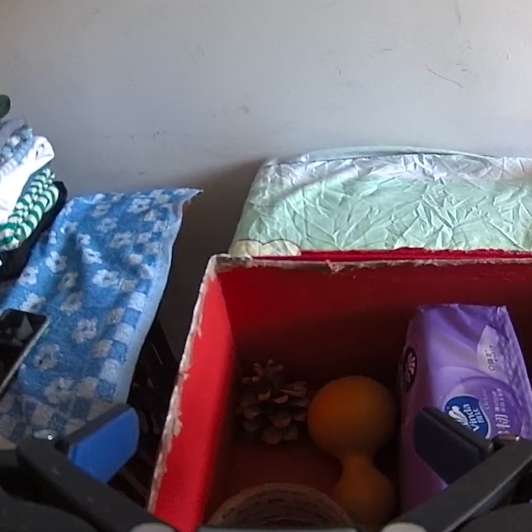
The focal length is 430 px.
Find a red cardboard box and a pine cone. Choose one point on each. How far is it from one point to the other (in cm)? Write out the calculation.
Red cardboard box: at (210, 360), depth ≈ 22.0 cm
Pine cone: at (271, 409), depth ≈ 26.6 cm
Gap in the image plane ≈ 4.8 cm
Depth gap = 26.6 - 22.0 = 4.6 cm
Total distance = √(gap in the image plane² + depth gap²) = √(4.8² + 4.6²) = 6.6 cm
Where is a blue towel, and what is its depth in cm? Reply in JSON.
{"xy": [107, 280], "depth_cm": 44.8}
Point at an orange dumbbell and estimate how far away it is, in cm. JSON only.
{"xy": [354, 424], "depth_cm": 24.1}
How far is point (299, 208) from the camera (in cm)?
49.6
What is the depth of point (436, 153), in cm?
56.6
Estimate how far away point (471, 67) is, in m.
0.48
